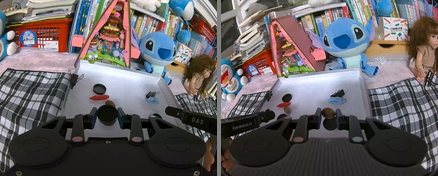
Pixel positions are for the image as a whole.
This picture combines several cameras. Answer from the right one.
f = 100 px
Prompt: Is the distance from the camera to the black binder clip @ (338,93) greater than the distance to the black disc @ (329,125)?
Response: yes

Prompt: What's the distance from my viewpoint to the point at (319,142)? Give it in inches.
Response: approximately 2.1 in

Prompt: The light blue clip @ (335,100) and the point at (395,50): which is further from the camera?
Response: the point at (395,50)

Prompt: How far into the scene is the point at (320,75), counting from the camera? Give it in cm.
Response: approximately 31.7 cm

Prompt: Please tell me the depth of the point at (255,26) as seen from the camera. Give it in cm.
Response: approximately 28.6 cm

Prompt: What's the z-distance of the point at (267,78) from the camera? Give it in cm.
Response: approximately 43.2 cm

